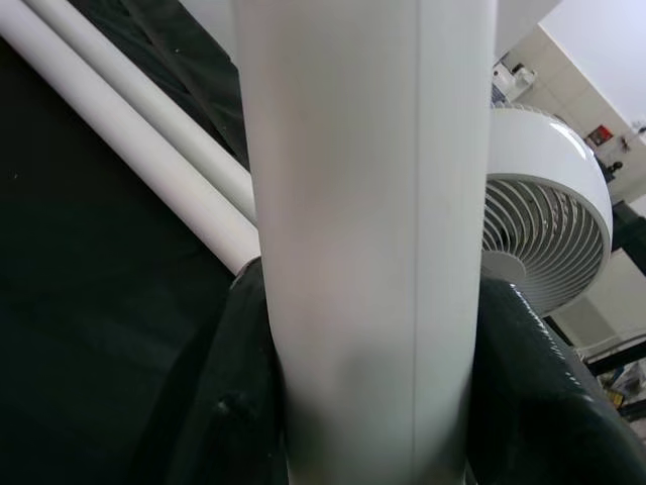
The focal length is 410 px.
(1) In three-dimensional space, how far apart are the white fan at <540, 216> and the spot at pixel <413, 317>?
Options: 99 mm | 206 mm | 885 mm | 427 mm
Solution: 427 mm
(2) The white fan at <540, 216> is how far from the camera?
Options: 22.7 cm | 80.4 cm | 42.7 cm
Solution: 42.7 cm
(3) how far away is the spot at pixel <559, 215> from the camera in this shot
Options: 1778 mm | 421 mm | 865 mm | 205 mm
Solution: 421 mm
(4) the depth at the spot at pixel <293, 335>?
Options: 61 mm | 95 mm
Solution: 61 mm
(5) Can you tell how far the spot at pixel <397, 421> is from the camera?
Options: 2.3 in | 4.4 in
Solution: 2.3 in
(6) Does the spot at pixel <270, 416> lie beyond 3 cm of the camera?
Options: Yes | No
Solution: Yes
